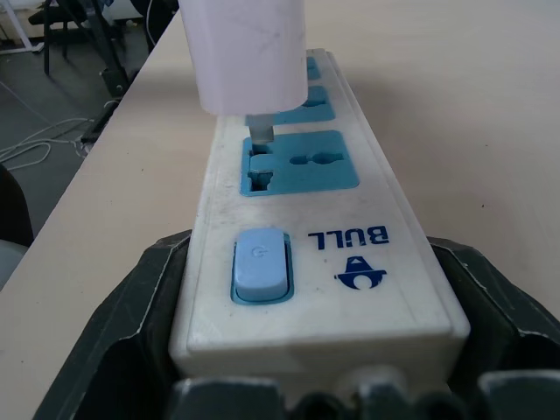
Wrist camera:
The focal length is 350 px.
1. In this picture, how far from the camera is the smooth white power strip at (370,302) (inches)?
2.5
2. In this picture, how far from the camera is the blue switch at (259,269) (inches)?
2.7
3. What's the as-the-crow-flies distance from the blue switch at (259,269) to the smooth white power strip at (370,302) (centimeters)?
2.2
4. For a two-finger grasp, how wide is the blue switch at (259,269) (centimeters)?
1.1
